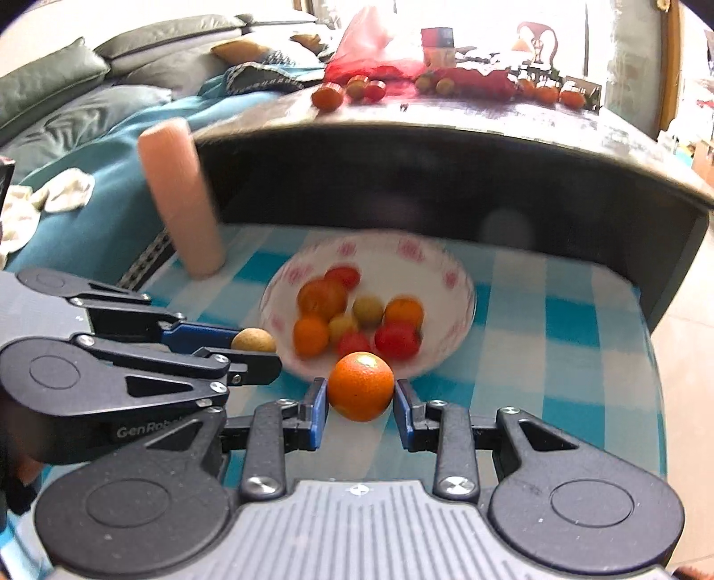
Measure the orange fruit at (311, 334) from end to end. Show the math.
Physical size ≈ 3.2 cm
Edge pixels: (311, 315), (311, 356)
Size in pixels = 356 − 315 = 41 px
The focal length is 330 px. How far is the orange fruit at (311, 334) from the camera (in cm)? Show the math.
Depth = focal length × physical size ÷ size in pixels = 330 × 3.2 ÷ 41 = 25.8 cm
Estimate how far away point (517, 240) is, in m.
0.32
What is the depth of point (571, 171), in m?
0.24
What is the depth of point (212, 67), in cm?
93.5
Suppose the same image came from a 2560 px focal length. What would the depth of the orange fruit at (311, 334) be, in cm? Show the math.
Depth = focal length × physical size ÷ size in pixels = 2560 × 3.2 ÷ 41 = 199.8 cm
